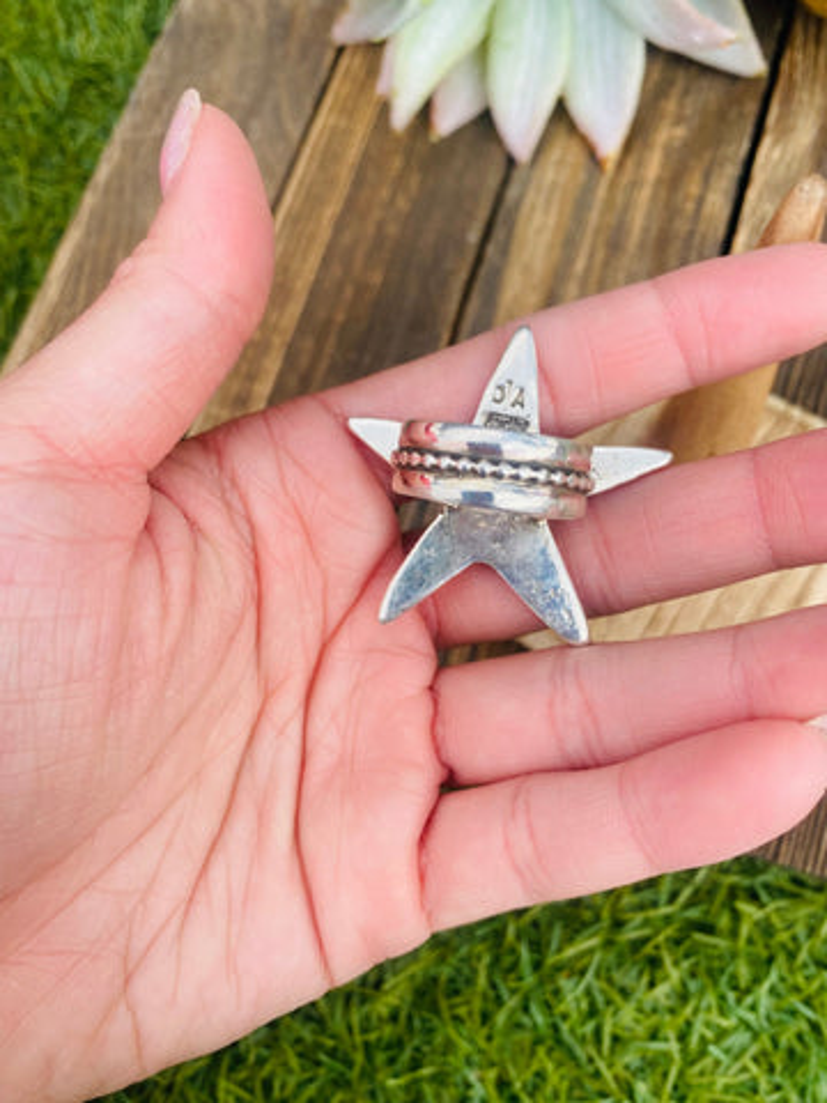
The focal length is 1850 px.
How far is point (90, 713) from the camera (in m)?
0.229
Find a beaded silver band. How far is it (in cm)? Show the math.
Location: (492, 469)
Edge pixels: (391, 456), (593, 483)
Apparent size = √((593 − 391)² + (483 − 456)²) = 204 px
Actual size ≈ 2.6 cm
Distance from the camera = focal length × actual size ÷ apparent size = 1850 × 2.6 ÷ 204 = 23.6 cm
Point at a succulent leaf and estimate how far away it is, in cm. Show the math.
Location: (460, 95)
Edge pixels: (437, 136), (481, 47)
Apparent size = √((481 − 437)² + (136 − 47)²) = 99 px
Actual size ≈ 1.7 cm
Distance from the camera = focal length × actual size ÷ apparent size = 1850 × 1.7 ÷ 99 = 31.8 cm
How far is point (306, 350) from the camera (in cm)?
30.7
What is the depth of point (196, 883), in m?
0.242
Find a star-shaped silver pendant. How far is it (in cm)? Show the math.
Location: (499, 492)
Edge pixels: (515, 334), (545, 623)
Apparent size = √((545 − 515)² + (623 − 334)²) = 291 px
Actual size ≈ 3.9 cm
Distance from the camera = focal length × actual size ÷ apparent size = 1850 × 3.9 ÷ 291 = 24.8 cm
